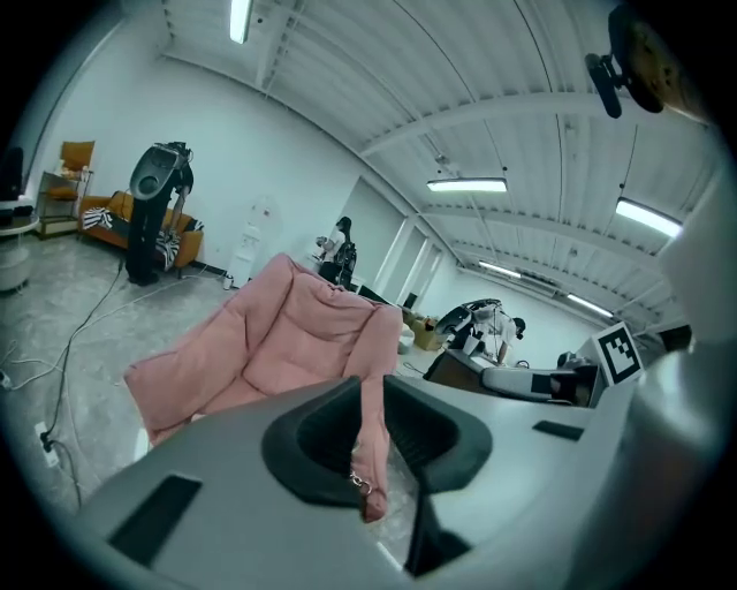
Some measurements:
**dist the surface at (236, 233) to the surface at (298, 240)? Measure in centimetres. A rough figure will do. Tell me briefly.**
~93 cm

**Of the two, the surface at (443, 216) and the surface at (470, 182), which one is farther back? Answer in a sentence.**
The surface at (443, 216) is deeper.

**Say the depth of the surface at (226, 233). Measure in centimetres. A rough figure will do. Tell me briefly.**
192 cm from the camera.

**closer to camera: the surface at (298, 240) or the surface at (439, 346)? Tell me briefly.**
The surface at (298, 240).

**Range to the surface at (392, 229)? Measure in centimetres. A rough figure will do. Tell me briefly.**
About 375 cm.

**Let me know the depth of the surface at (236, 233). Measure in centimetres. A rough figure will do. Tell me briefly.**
201 cm.

